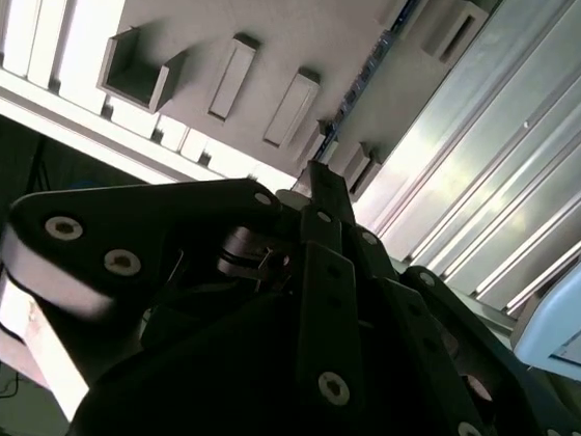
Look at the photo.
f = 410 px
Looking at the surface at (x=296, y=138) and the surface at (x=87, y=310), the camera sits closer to the surface at (x=87, y=310).
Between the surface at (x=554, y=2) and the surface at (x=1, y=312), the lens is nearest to the surface at (x=1, y=312).
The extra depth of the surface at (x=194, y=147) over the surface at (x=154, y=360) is 255 mm.
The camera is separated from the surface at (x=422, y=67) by 276 mm.
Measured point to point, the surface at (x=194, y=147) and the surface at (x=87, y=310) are 262 mm apart.
